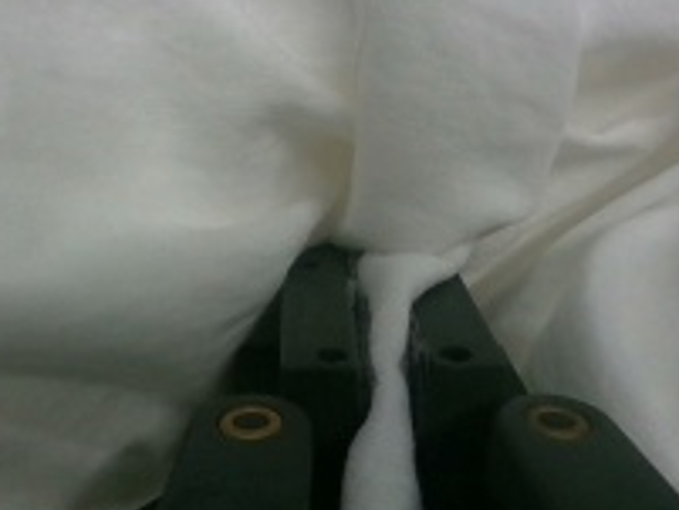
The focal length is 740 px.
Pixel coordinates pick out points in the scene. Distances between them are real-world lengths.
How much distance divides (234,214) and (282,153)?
13 mm

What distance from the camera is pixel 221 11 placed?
117 mm

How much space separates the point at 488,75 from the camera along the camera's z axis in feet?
0.346

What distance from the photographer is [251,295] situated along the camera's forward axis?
0.108 meters

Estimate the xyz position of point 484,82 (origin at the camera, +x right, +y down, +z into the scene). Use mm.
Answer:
(20, -24, 106)

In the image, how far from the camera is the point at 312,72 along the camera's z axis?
122mm

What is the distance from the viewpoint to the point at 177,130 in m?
0.118

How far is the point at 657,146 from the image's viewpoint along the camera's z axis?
0.435ft

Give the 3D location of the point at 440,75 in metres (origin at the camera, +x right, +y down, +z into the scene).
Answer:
(0.014, -0.025, 0.104)

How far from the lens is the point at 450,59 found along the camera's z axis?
4.07 inches

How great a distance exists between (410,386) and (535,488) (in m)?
0.025

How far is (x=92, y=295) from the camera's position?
103 mm

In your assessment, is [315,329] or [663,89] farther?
[663,89]

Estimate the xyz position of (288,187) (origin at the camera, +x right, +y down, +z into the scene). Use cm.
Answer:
(-0.9, -1.1, 12.1)

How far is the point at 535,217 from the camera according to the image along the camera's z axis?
127mm

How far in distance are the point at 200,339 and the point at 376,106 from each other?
0.136ft

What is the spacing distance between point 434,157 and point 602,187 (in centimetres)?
4.0

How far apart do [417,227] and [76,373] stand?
0.055m

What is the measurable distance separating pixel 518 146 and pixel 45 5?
0.078m
